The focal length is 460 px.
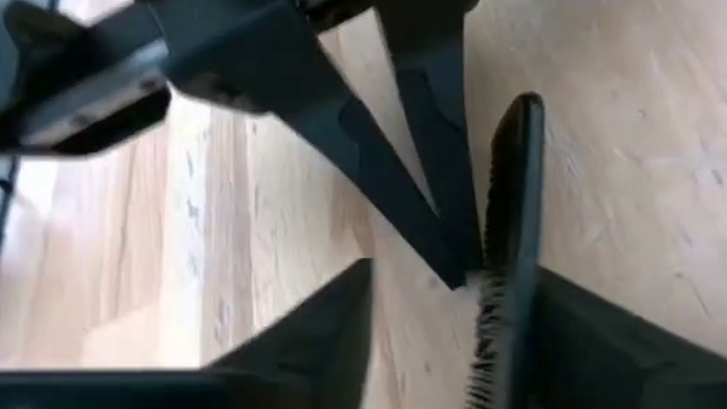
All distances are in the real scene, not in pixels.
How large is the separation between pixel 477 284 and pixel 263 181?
0.284ft

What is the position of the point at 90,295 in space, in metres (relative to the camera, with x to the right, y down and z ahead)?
(-0.115, 0.038, 0.203)

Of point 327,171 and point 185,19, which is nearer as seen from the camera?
point 185,19

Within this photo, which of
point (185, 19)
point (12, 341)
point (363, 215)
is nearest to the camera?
point (185, 19)

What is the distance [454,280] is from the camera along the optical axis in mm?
109

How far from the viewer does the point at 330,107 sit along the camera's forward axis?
0.328 ft

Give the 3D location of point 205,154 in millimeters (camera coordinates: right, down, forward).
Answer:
(-62, -20, 189)

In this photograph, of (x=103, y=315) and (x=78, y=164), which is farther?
(x=78, y=164)

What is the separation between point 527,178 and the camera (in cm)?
9.5

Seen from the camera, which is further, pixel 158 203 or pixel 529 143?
pixel 158 203

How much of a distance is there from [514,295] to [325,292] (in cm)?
3.6

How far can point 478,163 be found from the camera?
121 mm

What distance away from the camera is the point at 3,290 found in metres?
0.249

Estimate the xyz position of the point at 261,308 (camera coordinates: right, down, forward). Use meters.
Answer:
(-0.032, 0.032, 0.147)

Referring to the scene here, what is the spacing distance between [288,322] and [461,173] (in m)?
0.054

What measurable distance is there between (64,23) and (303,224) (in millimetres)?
78

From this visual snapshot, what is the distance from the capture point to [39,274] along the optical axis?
234 mm

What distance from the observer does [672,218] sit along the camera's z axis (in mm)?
91

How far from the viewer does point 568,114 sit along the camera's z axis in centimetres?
11.0

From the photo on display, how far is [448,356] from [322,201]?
0.203 feet

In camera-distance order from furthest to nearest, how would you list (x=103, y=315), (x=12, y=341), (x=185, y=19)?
1. (x=12, y=341)
2. (x=103, y=315)
3. (x=185, y=19)

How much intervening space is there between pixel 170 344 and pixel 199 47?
11.3 cm

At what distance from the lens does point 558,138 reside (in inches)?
4.32
